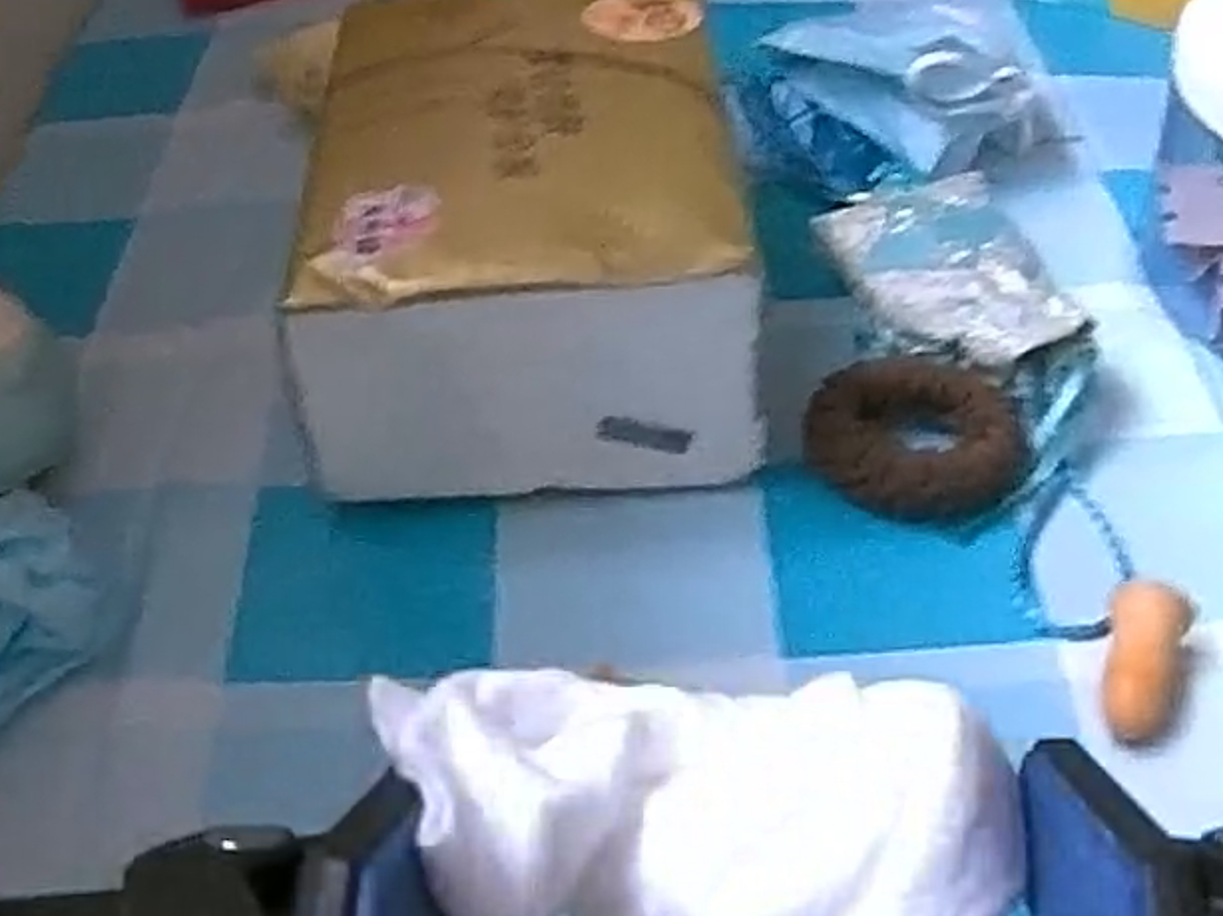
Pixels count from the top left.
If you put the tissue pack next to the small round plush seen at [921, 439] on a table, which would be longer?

the tissue pack

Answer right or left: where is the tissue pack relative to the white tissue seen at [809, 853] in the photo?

left

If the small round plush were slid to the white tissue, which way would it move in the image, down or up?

down

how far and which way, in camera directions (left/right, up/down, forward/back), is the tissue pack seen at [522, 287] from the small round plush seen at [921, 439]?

81 mm to the left, 30 mm up, 50 mm back

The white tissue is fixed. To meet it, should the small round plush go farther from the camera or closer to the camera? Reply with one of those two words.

closer

